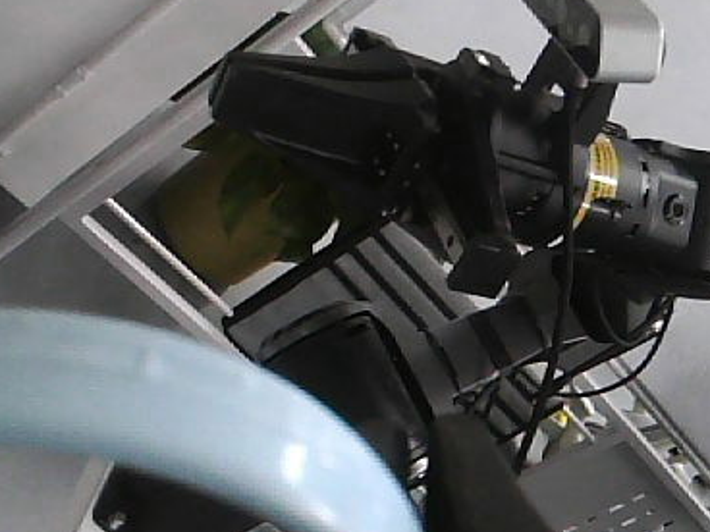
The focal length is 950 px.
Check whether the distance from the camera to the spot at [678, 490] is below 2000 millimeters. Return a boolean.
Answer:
True
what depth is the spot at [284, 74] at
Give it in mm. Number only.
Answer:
345
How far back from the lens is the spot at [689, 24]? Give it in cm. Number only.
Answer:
102.7
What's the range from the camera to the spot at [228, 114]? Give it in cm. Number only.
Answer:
34.8
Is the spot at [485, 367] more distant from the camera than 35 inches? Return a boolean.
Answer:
False
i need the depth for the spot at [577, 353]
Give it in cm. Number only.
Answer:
58.6
